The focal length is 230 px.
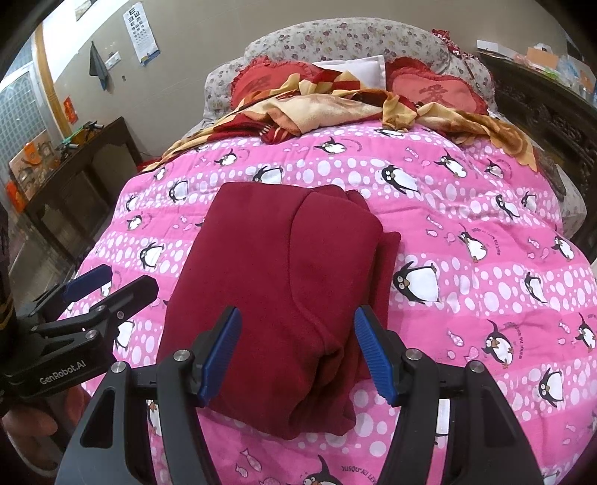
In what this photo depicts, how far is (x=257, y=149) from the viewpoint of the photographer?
0.370 metres

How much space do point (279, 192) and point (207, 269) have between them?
4.41 inches

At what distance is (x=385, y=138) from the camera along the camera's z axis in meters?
0.316

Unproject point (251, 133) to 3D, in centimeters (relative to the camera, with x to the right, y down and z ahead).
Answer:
(-9.5, -23.4, 41.0)

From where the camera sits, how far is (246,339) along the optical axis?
153mm

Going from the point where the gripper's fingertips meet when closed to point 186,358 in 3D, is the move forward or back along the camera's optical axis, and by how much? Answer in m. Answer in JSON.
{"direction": "back", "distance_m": 0.061}

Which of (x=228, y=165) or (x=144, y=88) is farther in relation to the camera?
(x=144, y=88)

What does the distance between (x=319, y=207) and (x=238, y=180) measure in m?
0.186

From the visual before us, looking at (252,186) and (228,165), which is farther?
(228,165)

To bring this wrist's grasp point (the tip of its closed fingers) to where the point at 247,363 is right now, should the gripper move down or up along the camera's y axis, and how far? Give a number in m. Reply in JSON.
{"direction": "down", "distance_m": 0.040}

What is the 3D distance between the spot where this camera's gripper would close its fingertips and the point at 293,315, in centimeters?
2.9

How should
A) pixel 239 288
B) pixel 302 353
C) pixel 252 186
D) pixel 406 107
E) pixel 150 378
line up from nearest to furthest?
pixel 150 378, pixel 302 353, pixel 239 288, pixel 252 186, pixel 406 107

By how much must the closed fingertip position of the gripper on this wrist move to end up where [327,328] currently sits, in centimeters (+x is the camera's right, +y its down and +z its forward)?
(1.7, 1.5, 1.5)

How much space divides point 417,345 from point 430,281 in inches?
2.67

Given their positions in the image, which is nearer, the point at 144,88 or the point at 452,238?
the point at 452,238

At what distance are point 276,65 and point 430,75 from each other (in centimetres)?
58.3

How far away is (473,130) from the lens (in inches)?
13.41

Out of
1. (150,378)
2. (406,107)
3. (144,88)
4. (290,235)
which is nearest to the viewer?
(150,378)

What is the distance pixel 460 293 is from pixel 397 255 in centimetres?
8.6

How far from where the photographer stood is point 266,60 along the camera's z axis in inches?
26.78

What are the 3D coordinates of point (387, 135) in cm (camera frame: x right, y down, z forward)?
(14.3, -18.7, 32.0)

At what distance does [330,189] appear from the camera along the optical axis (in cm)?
25.7

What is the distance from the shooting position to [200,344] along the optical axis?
0.262 feet

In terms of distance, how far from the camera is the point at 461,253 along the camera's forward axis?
0.221 meters

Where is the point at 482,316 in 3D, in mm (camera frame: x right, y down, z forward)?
(198, 71, 183)

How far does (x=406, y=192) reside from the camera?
0.255 metres

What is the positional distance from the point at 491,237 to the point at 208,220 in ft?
1.203
